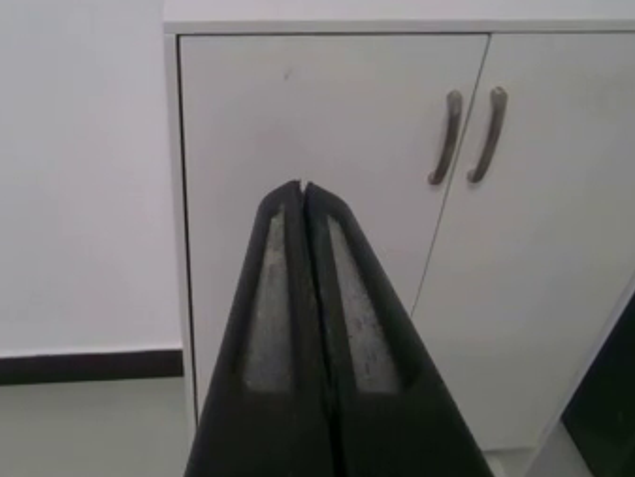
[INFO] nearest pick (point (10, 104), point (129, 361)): Point (10, 104)
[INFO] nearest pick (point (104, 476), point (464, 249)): Point (464, 249)
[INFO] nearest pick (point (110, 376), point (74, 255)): Point (74, 255)
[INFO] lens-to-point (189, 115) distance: 50.6 centimeters
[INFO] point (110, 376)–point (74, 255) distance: 29.0 centimeters
